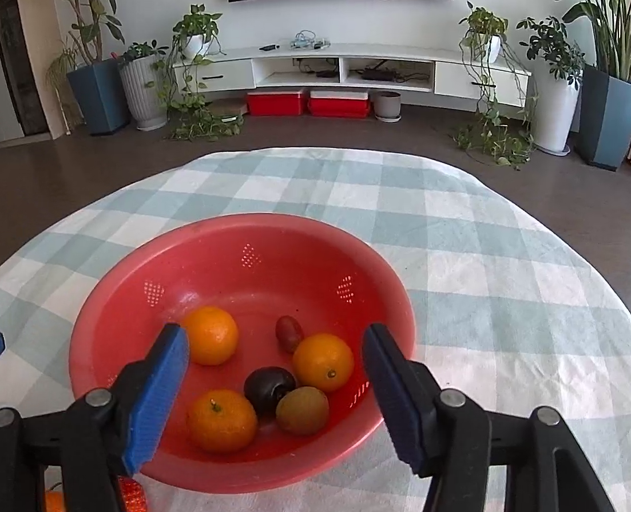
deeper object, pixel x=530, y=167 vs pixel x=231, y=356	Pixel x=530, y=167
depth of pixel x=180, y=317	24.2 cm
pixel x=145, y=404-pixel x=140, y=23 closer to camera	Pixel x=145, y=404
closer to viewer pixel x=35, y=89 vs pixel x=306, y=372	Pixel x=306, y=372
